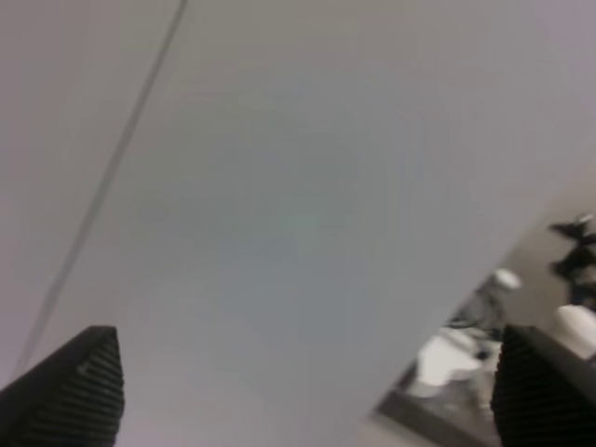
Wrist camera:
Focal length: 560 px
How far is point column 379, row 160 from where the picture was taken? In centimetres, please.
46.3
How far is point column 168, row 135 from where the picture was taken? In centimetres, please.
48.8
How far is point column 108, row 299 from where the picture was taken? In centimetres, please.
57.1
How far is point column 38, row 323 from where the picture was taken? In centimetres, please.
60.2
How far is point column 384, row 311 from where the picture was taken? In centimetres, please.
52.0
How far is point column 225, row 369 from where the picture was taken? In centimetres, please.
58.0
